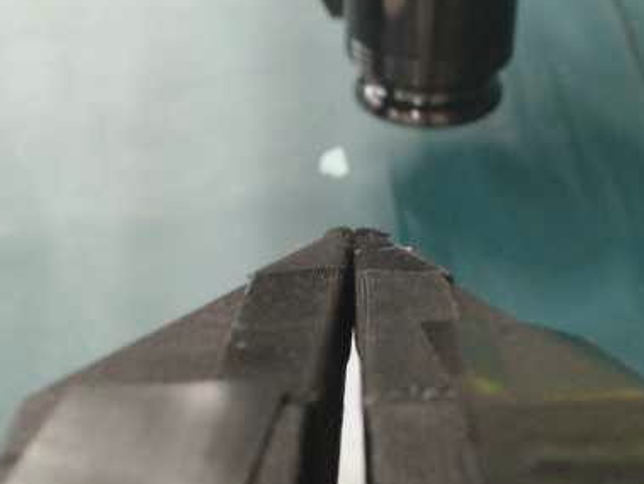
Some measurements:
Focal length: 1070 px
Prompt: What's the depth of the surface at (187, 194) in this frame?
Response: The depth is 0.508 meters.

Prompt: So is the surface at (104, 219) further from the camera than 0.6 meters, would you say?
Response: no

Prompt: Find the depth of the surface at (544, 179).
Response: 0.478 meters from the camera.

